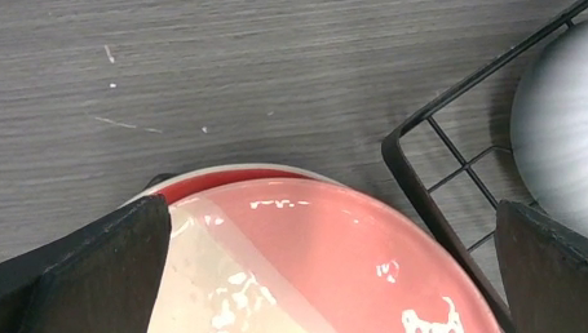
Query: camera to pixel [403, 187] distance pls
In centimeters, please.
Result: 27.0 cm.
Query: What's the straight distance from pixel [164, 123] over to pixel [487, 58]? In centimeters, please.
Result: 18.2 cm.
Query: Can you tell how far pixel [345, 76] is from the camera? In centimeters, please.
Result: 30.6 cm.
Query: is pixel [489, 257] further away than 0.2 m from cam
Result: Yes.
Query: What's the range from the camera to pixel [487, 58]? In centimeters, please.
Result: 30.3 cm.
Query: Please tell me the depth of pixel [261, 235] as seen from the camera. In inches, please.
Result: 10.2 in.
